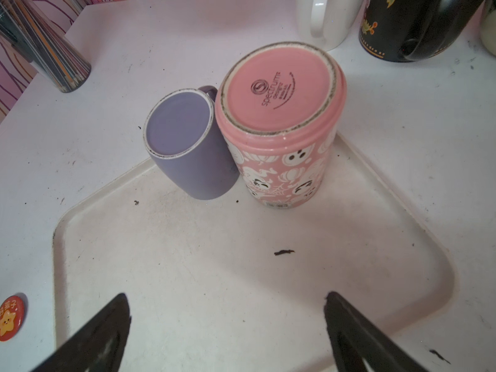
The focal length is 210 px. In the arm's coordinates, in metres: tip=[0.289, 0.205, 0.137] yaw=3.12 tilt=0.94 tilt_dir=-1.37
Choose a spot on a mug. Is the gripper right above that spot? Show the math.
Mug: pixel (408, 30)
Going straight down, the gripper lands at: (258, 296)
Gap right in the image ≈ 0.183 m
Gap up in the image ≈ 0.234 m
Image right, in the arm's axes = (cos(yaw), sin(yaw)) = (cos(3.12), sin(3.12)) = (-1.000, 0.022)
Image up, in the arm's axes = (-sin(yaw), cos(yaw)) = (-0.022, -1.000)
Move = gap right * image right + gap up * image up = 0.183 * (-1.000, 0.022) + 0.234 * (-0.022, -1.000) = (-0.188, -0.230) m
New position = tip + move = (0.289, 0.205) + (-0.188, -0.230) = (0.101, -0.025) m
Distance to move = sqrt((-0.188)^2 + (-0.230)^2) = 0.297 m
Lined up (within 0.02 m)? 0.297 >= 0.02, so no
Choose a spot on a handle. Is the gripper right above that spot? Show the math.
Handle: pixel (315, 19)
Going straight down, the gripper lands at: (258, 296)
Gap right in the image ≈ 0.088 m
Gap up in the image ≈ 0.236 m
Image right, in the arm's axes = (cos(yaw), sin(yaw)) = (cos(3.12), sin(3.12)) = (-1.000, 0.022)
Image up, in the arm's axes = (-sin(yaw), cos(yaw)) = (-0.022, -1.000)
Move = gap right * image right + gap up * image up = 0.088 * (-1.000, 0.022) + 0.236 * (-0.022, -1.000) = (-0.093, -0.234) m
New position = tip + move = (0.289, 0.205) + (-0.093, -0.234) = (0.196, -0.029) m
Distance to move = sqrt((-0.093)^2 + (-0.234)^2) = 0.252 m
Lined up (within 0.02 m)? 0.252 >= 0.02, so no
